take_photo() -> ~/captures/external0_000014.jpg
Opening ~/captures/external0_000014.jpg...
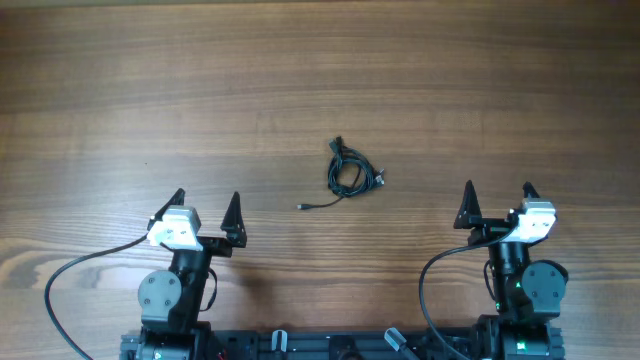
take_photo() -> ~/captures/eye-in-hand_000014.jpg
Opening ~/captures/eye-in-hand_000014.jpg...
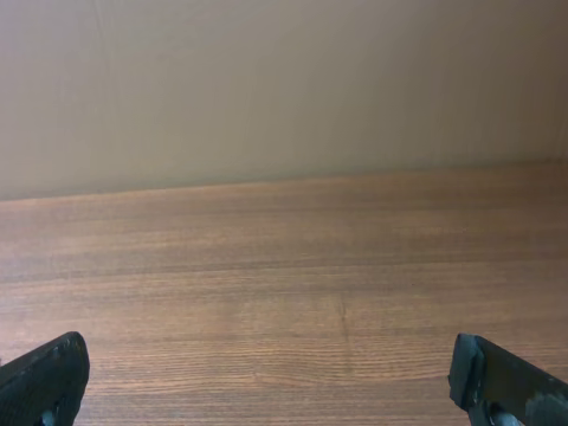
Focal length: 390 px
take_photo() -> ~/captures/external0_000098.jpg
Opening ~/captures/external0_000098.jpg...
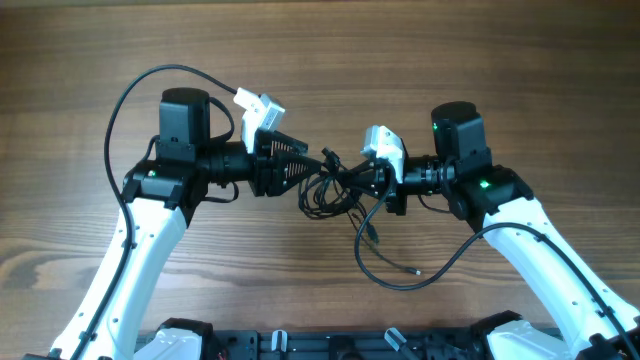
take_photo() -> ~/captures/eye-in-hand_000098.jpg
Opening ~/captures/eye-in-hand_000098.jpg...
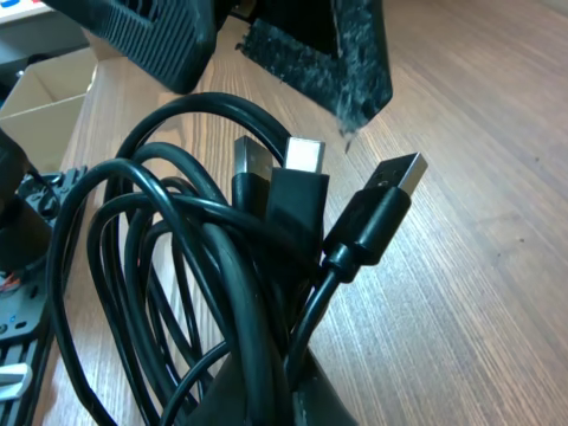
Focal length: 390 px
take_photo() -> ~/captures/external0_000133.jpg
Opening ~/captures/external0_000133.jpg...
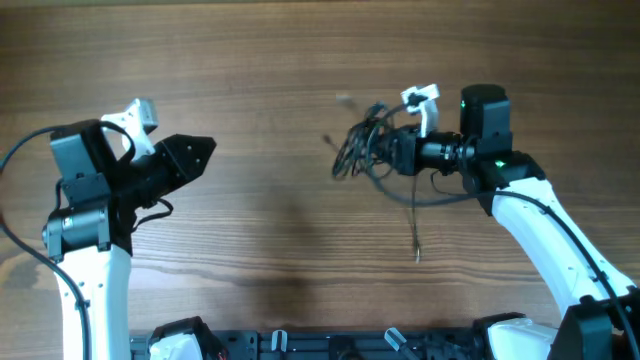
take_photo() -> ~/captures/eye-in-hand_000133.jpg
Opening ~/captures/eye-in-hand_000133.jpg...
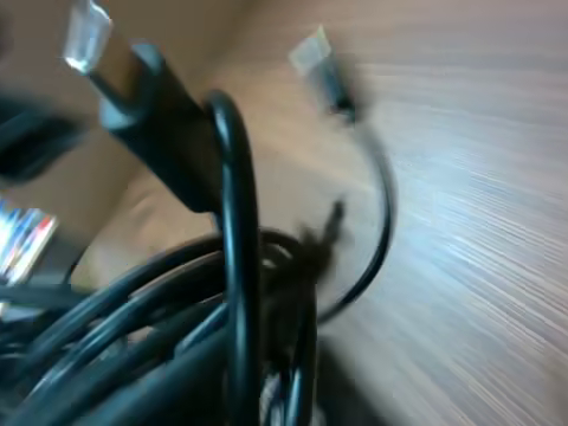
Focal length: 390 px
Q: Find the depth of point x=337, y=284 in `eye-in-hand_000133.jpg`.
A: ~33.6 cm
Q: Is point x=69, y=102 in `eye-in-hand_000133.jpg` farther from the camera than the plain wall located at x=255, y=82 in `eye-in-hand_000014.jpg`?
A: yes
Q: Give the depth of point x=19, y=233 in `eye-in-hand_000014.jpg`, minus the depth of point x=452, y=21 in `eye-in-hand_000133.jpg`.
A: 15.9 cm
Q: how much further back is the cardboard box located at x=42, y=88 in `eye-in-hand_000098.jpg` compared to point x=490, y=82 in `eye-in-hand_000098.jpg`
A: ~108.3 cm
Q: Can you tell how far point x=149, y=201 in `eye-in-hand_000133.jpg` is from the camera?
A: ~72.7 cm
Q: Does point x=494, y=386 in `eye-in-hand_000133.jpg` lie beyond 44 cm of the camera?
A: no
